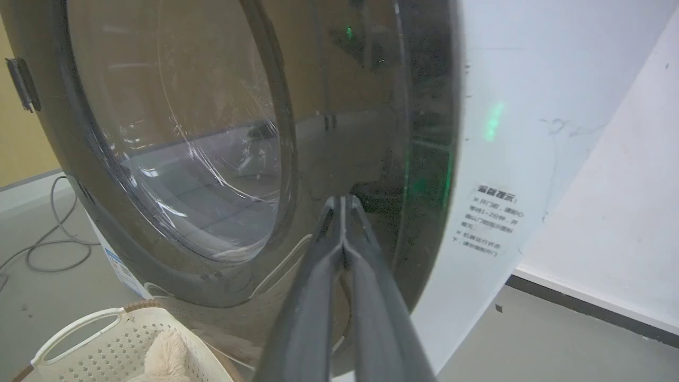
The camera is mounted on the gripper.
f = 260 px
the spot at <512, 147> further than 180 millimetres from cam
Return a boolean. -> false
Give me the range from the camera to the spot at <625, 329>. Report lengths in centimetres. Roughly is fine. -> 67
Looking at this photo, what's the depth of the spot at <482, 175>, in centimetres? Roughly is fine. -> 15
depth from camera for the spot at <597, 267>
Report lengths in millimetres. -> 615
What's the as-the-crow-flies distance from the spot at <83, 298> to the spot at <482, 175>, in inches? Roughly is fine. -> 31
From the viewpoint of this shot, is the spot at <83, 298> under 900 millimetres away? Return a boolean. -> true
